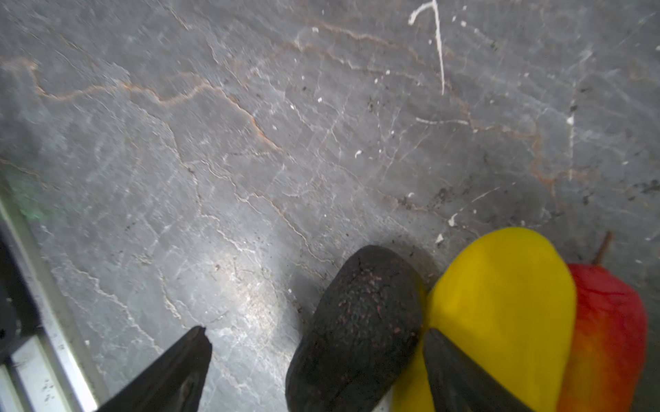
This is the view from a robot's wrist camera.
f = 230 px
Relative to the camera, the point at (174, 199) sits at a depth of 16.6cm.
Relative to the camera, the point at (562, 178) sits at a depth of 13.8cm.
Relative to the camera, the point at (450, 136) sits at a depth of 14.9cm.
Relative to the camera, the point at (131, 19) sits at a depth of 19.3cm.
